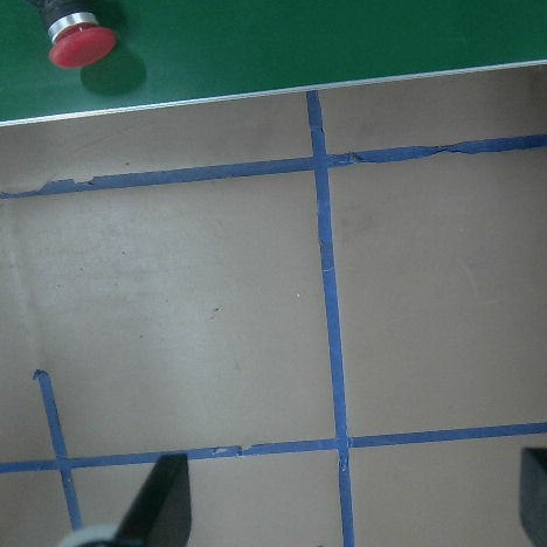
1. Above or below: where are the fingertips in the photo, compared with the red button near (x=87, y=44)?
below
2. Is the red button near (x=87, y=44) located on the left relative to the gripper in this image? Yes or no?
yes
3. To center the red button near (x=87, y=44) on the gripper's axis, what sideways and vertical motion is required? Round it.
left: 6 in and up: 7 in
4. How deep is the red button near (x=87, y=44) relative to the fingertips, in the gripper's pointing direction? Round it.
around 7 in
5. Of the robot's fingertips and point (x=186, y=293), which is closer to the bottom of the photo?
the robot's fingertips
